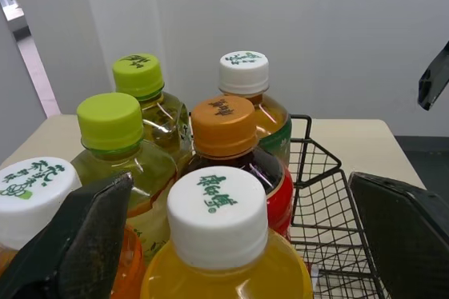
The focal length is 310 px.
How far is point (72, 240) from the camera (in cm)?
6.1
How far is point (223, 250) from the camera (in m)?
0.086
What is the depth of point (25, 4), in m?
0.798
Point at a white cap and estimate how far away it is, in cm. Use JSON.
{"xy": [22, 196], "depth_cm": 10.0}
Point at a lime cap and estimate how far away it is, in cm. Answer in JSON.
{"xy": [110, 116], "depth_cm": 14.7}
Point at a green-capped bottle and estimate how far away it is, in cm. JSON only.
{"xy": [138, 73], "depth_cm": 19.7}
